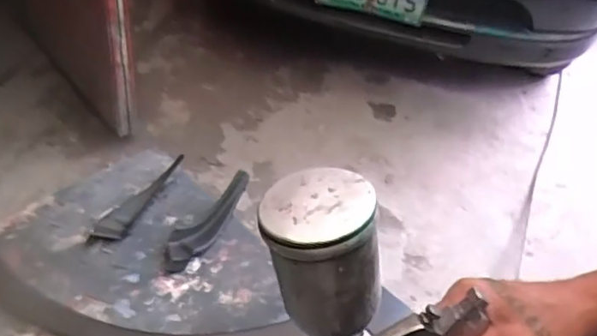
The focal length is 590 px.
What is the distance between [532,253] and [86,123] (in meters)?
1.531

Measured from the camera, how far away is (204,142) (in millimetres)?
2003

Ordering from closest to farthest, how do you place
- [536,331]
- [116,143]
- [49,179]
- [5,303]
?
[536,331], [5,303], [49,179], [116,143]

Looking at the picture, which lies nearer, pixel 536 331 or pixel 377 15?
pixel 536 331

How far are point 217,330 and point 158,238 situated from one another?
20.0 centimetres

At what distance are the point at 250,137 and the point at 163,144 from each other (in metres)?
0.305

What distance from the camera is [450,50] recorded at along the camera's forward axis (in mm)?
2027

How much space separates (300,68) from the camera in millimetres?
2371

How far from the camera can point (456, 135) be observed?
7.025ft

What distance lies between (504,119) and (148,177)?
1586 millimetres

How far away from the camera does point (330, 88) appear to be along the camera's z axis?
2.305 metres

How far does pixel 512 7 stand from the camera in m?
1.912

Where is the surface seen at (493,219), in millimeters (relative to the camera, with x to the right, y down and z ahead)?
(652, 174, 1986)

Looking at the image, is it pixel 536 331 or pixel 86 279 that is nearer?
pixel 536 331

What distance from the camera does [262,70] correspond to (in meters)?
2.385

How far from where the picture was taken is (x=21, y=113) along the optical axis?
73.34 inches

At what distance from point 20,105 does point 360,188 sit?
178.2 centimetres

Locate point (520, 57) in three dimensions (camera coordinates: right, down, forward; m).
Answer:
(0.762, -0.381, 2.057)

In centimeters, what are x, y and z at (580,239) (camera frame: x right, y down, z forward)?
(93.2, 23.7, 197.7)

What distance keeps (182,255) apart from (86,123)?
124.2cm

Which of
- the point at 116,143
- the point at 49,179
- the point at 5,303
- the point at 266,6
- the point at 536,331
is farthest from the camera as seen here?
the point at 266,6

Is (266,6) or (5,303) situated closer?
(5,303)

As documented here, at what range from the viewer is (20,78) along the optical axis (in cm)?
202.6
